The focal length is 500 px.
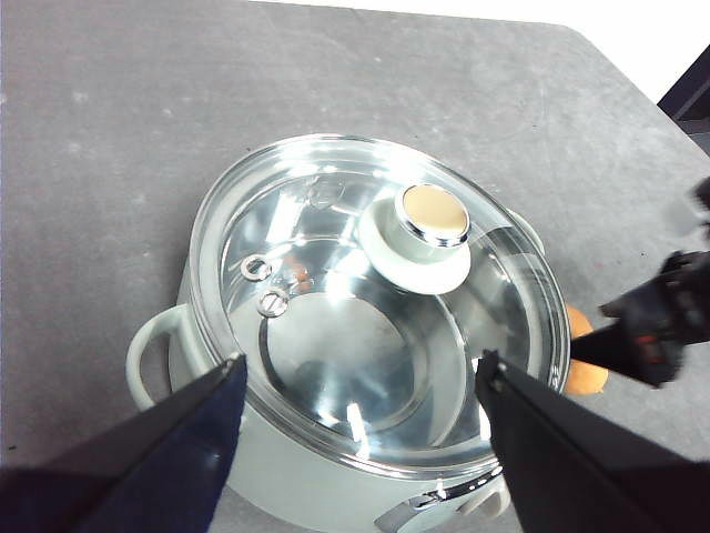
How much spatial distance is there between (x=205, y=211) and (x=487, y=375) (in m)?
0.215

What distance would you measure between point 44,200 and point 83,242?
5.4 cm

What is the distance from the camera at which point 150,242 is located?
1.424ft

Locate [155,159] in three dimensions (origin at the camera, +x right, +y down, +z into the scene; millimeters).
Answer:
(-201, -105, 490)

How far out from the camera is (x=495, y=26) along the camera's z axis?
3.087 feet

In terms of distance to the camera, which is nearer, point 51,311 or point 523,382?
point 523,382

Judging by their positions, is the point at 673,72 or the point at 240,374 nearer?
the point at 240,374

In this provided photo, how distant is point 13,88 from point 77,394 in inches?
12.96

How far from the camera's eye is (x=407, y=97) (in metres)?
0.699

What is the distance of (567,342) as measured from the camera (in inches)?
12.87

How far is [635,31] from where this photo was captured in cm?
119.5

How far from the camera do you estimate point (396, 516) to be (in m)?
0.279

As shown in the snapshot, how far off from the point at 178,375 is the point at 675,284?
12.93 inches

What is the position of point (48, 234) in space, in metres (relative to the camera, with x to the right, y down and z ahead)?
(-0.255, -0.026, 0.409)

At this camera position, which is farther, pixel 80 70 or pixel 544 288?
pixel 80 70

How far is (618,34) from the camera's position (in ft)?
3.867

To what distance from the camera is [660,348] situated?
34.2cm

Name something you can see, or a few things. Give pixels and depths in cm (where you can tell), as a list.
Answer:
- glass lid (372, 300)
- potato (586, 379): 45.4 cm
